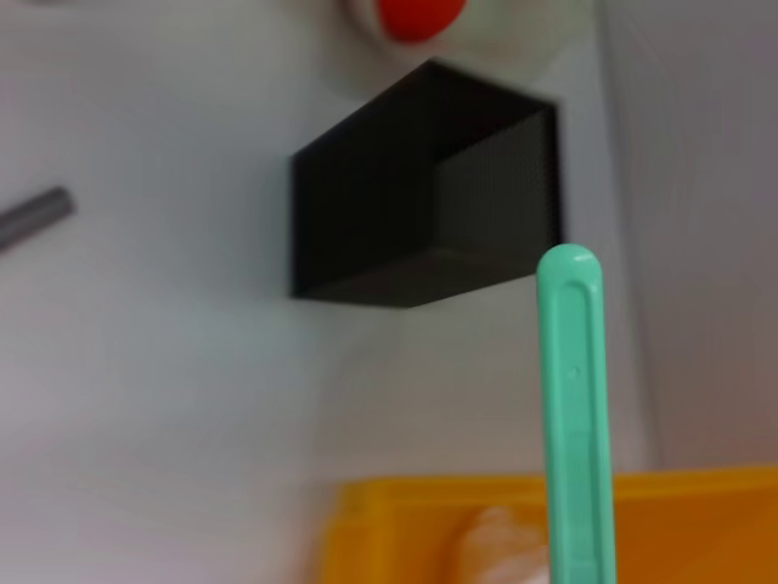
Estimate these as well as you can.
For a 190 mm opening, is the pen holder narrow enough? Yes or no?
Yes.
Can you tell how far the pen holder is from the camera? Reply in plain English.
Along the camera's viewing axis, the pen holder is 267 mm out.
